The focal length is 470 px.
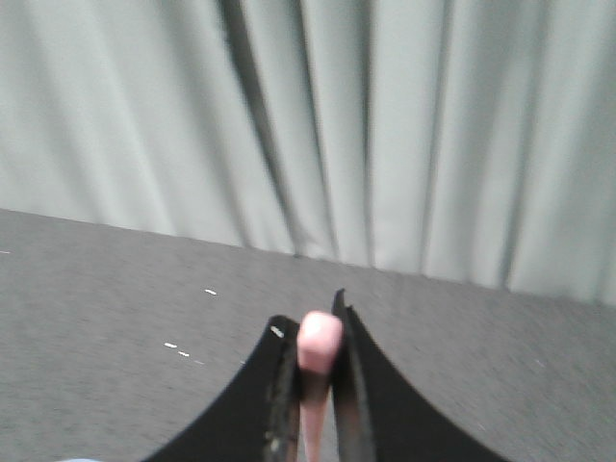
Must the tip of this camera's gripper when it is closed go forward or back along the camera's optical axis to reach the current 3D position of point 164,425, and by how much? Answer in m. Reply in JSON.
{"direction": "forward", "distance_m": 0.361}

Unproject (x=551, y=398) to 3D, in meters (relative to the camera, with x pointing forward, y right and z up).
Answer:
(0.491, 0.253, -0.184)

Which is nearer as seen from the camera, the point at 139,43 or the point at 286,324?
the point at 286,324

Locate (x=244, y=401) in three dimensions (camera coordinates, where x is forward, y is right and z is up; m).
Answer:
(0.077, -0.010, -0.029)

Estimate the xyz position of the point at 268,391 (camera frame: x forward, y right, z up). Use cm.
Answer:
(7.7, -0.6, -2.8)

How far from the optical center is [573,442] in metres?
0.452

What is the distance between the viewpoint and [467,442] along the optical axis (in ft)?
0.209

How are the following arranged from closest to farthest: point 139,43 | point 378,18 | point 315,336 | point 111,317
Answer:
point 315,336
point 378,18
point 139,43
point 111,317

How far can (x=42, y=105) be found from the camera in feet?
2.185

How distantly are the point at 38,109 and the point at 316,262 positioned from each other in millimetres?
446

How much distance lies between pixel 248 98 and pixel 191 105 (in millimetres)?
81

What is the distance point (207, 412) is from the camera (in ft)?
0.237

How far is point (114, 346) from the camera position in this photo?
0.565 m

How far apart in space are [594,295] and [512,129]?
0.820 feet

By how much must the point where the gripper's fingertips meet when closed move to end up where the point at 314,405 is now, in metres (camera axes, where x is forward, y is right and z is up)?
(-0.018, -0.001, -0.007)

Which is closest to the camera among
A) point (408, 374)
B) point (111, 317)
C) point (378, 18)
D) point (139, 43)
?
point (378, 18)

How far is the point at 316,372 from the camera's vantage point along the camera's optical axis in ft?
0.311

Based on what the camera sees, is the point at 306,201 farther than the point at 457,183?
Yes

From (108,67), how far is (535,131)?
0.510 m

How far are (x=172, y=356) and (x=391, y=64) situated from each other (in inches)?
16.01

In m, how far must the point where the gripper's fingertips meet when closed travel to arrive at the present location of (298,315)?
0.490

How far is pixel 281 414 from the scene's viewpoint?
7.4 centimetres

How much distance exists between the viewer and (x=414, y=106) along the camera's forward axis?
20.47 inches

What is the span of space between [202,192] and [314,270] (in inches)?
7.62

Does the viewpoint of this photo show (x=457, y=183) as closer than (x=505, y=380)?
No

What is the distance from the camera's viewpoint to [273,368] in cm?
8.5

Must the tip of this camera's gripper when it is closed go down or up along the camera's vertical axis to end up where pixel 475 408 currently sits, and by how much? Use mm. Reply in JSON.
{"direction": "down", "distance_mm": 159}
